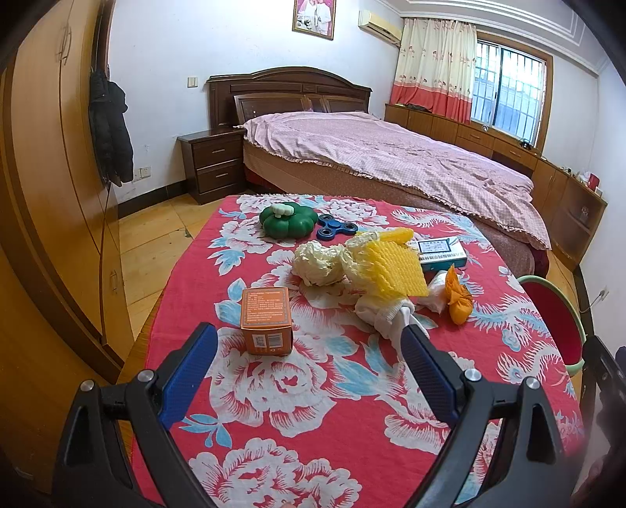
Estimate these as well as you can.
Question: Estimate the distance between the camera and the point at (508, 174). Give it in centimetres.
Answer: Roughly 127.7 cm.

Question: Estimate the distance between the camera and the orange carton at (267, 319). Give it in centimetres.
Answer: Roughly 19.8 cm.

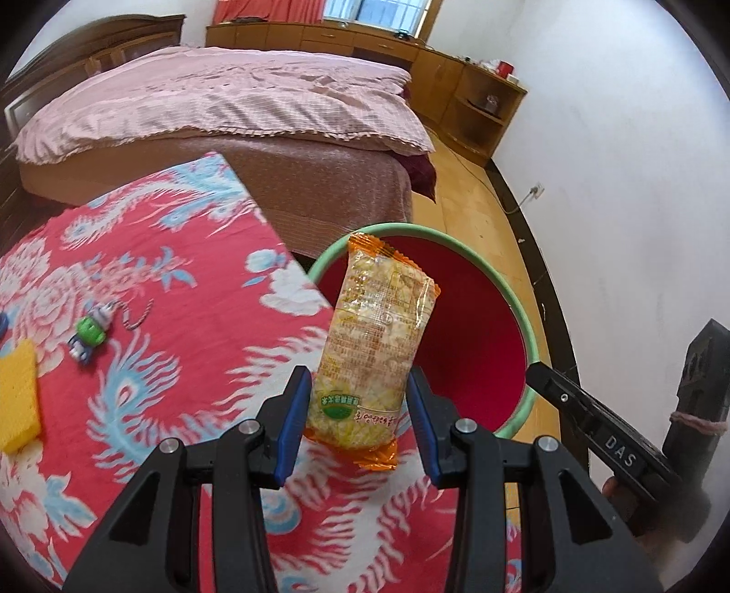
Question: Estimate the distance between the camera and the point at (143, 168). Give it in centimetres.
Answer: Roughly 53.1 cm.

Question: Estimate the distance between the camera and the snack packet at (374, 338). Give it in centimetres.
Answer: Roughly 11.5 cm.

